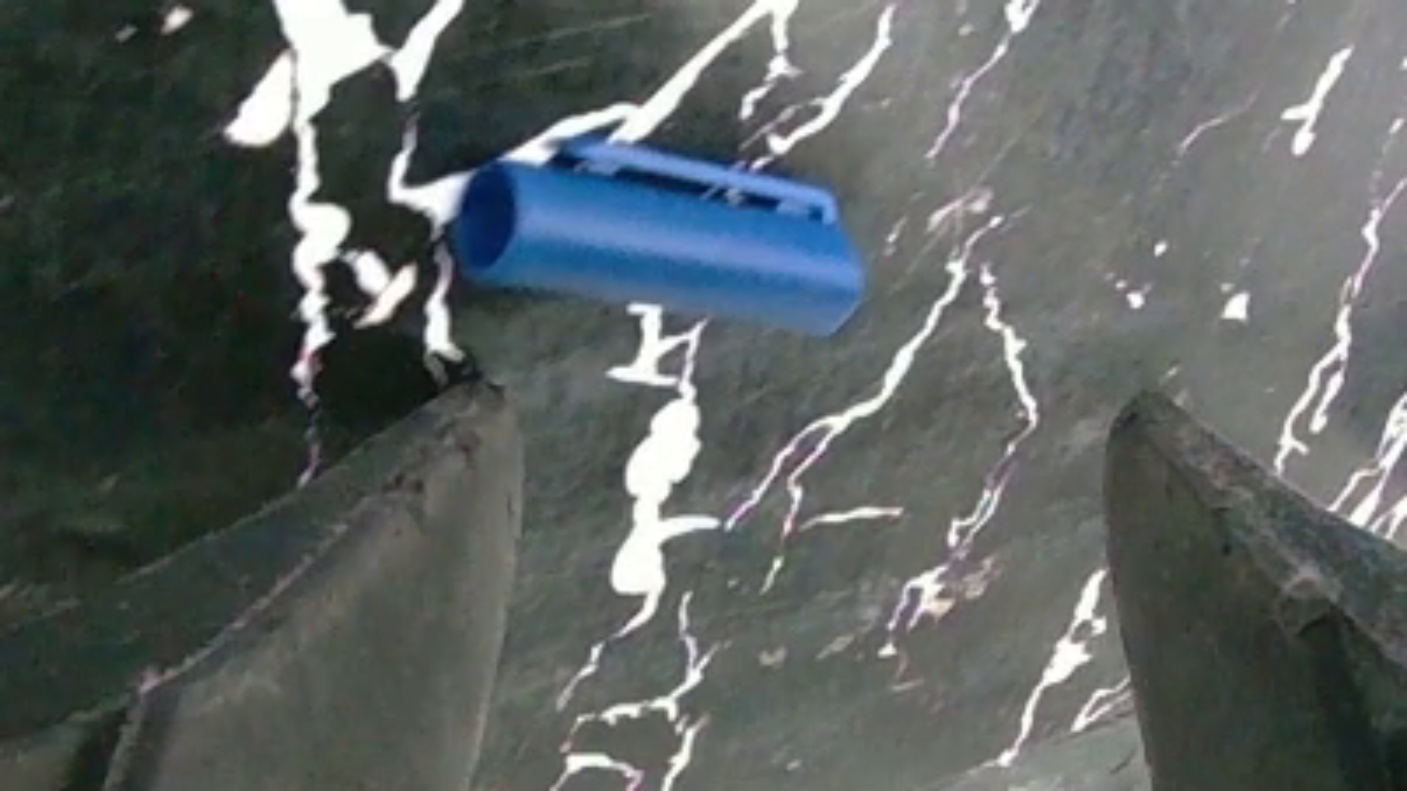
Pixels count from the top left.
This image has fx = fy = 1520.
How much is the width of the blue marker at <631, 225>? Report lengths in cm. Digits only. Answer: 1.5
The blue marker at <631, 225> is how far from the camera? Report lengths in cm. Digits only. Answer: 13.6
